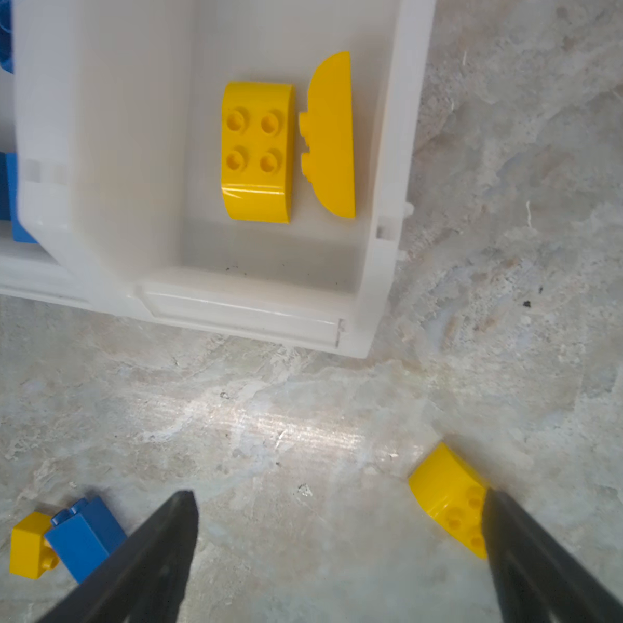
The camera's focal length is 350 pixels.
Would shifting the loose yellow curved brick at pixel x=448, y=499 to the left, in the camera's view, reduce its clearance from the small yellow square brick at pixel x=31, y=545?

yes

If the image were spun a whole turn in its own plane, would the loose yellow curved brick at pixel x=448, y=499 lie to the left or right of the blue rectangular brick at pixel x=86, y=538?

right

Would at least one of these be false in the camera view: 'the small yellow square brick at pixel x=31, y=545 is right of the gripper', 'the gripper is left of the small yellow square brick at pixel x=31, y=545'?

yes

Quick one, camera's view: which side of the blue rectangular brick at pixel x=86, y=538 is closer to the gripper, right or left?

right

